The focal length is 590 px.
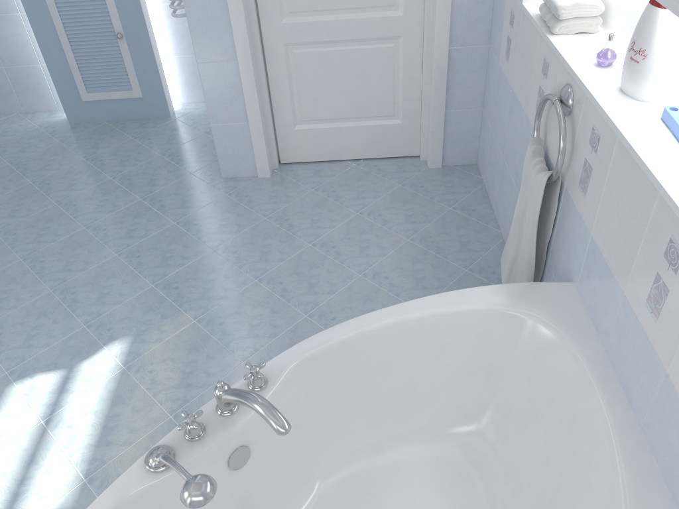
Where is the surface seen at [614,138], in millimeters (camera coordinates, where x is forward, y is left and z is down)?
(1533, -717, -302)

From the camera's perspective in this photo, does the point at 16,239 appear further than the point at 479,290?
Yes

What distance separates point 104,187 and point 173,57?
43.7 inches

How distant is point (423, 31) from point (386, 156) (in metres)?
0.72

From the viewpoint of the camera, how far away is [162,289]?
8.65 feet

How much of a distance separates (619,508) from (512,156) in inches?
61.8

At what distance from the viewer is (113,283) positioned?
2687mm

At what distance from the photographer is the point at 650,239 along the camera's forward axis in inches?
53.9

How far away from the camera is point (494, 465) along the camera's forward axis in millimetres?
1848

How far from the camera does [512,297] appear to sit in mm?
1843

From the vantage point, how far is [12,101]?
4.09 meters

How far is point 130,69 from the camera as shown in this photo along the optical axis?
373 cm

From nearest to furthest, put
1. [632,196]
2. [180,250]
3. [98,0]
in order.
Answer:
1. [632,196]
2. [180,250]
3. [98,0]

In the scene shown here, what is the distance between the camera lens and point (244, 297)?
257 cm

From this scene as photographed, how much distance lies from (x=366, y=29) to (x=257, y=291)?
55.4 inches

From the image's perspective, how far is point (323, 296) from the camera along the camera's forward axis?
2542 millimetres

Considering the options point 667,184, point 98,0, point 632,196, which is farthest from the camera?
point 98,0

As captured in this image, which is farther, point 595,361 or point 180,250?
point 180,250

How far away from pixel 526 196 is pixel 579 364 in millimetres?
712

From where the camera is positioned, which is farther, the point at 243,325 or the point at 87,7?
the point at 87,7

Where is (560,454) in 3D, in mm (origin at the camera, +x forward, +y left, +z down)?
(1631, -613, 556)

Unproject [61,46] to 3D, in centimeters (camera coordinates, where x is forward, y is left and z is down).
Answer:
(364, 172, -129)

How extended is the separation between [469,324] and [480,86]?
5.24ft
